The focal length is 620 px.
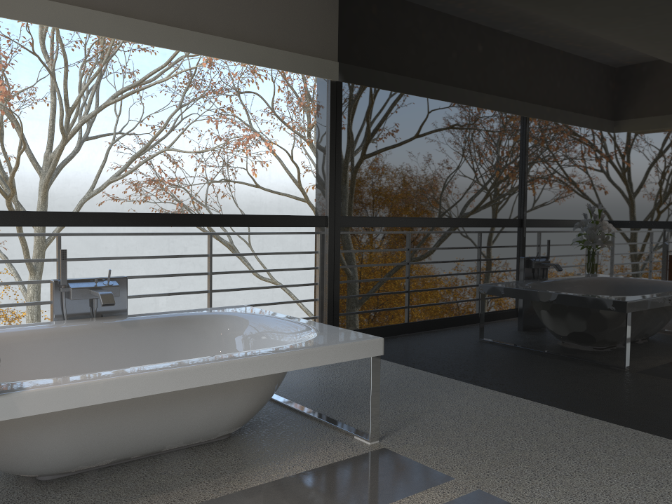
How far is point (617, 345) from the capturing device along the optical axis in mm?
3261

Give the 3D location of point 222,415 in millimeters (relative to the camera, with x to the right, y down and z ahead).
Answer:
(-505, 729, 2786)

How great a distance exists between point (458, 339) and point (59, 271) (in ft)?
14.8

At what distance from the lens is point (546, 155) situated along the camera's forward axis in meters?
3.57

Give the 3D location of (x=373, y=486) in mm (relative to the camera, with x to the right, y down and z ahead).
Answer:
(150, 939, 2489)

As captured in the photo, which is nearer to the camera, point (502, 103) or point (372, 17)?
point (502, 103)

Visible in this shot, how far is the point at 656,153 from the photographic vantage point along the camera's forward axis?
3.08 m

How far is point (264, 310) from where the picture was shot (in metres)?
3.75

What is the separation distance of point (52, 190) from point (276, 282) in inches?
605

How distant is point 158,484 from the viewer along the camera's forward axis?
2496 millimetres

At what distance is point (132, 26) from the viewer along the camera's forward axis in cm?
401

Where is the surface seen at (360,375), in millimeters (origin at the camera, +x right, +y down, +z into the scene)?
(170, 840, 4234)

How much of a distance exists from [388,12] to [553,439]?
3158mm

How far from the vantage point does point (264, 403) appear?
299cm

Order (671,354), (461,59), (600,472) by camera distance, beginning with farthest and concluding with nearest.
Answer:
(461,59) > (671,354) > (600,472)

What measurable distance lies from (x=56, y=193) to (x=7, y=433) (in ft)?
11.5

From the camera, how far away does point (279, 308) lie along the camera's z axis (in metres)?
6.79

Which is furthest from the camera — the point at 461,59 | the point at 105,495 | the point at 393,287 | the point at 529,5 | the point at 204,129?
the point at 204,129

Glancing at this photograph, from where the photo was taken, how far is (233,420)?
2.86m

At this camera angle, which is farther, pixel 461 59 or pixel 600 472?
pixel 461 59

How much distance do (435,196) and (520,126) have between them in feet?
2.59

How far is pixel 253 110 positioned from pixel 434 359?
3.63 m

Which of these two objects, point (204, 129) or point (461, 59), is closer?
point (461, 59)
